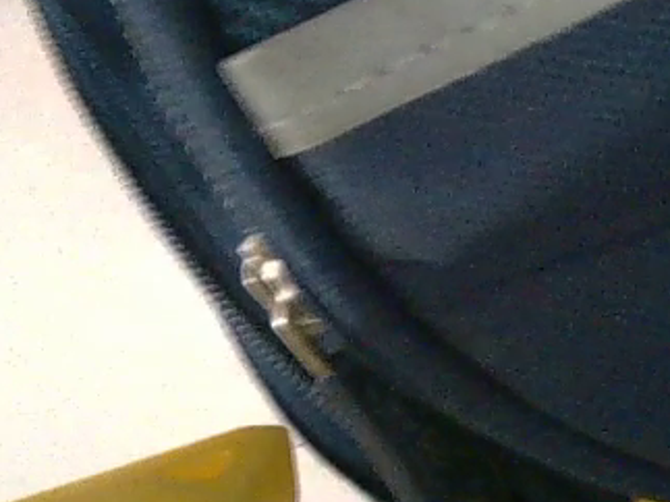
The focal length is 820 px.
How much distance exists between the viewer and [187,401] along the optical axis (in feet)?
0.555

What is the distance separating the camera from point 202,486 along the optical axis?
3.17 inches

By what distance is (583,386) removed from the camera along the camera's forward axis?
66 millimetres

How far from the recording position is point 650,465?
0.066m

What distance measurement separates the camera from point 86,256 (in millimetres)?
170

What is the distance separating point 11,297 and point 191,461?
0.348 feet

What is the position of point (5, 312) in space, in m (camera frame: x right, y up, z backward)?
(-0.067, -0.012, -0.180)

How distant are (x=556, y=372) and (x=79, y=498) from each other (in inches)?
1.75

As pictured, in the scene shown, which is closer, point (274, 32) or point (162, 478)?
point (274, 32)

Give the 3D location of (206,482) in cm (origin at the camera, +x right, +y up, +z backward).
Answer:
(-1.2, -2.2, -8.2)

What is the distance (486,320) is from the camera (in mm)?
66

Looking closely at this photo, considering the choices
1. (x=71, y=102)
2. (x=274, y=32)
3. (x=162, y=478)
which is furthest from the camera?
(x=71, y=102)

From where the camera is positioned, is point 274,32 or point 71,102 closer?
point 274,32

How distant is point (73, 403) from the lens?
17.9 centimetres

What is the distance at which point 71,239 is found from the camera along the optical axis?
17.0cm

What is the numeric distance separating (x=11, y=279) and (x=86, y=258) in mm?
19

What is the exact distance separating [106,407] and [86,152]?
52mm

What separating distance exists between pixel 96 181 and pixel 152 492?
0.097 m

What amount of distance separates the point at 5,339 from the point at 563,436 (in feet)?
0.470

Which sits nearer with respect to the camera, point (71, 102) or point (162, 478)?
point (162, 478)

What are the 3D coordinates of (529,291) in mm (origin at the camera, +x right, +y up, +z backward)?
(16, -3, -65)

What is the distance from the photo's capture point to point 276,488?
0.094 m

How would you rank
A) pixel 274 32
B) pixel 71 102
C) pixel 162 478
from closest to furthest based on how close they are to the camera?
pixel 274 32
pixel 162 478
pixel 71 102
